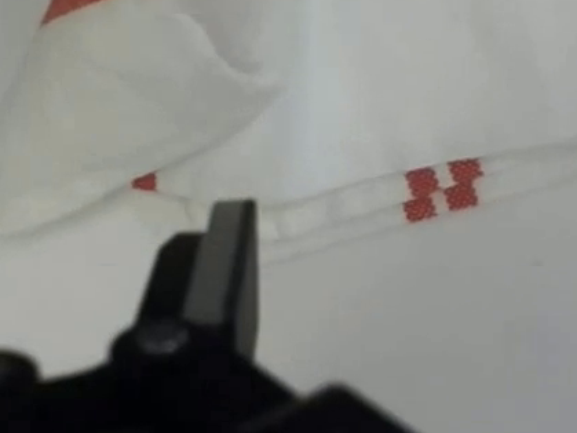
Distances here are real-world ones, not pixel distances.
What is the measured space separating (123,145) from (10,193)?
4.8 cm

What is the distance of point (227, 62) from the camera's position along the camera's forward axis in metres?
0.33

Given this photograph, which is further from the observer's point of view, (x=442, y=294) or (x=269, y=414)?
(x=442, y=294)

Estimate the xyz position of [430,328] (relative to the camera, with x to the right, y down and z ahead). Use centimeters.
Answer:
(4.8, 3.8, 34.5)

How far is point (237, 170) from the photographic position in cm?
34.2

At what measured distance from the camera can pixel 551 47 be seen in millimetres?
304

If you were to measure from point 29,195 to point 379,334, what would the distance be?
132 mm

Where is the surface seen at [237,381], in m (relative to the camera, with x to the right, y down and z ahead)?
(-0.005, 0.017, 0.109)

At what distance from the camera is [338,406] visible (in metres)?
0.10

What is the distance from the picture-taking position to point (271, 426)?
3.78 inches

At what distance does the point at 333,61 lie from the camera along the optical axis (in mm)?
323

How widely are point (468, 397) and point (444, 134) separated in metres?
0.09

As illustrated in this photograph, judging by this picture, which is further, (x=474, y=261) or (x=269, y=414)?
(x=474, y=261)

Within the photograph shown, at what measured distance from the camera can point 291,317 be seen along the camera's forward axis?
35.5 centimetres

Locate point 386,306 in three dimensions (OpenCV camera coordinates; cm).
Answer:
(3.4, 3.0, 34.6)

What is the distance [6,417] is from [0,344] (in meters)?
0.29

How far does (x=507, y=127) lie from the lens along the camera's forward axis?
0.32 meters

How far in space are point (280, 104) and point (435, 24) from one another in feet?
0.19

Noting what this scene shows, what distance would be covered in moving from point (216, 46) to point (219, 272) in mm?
205

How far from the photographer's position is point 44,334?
0.38m
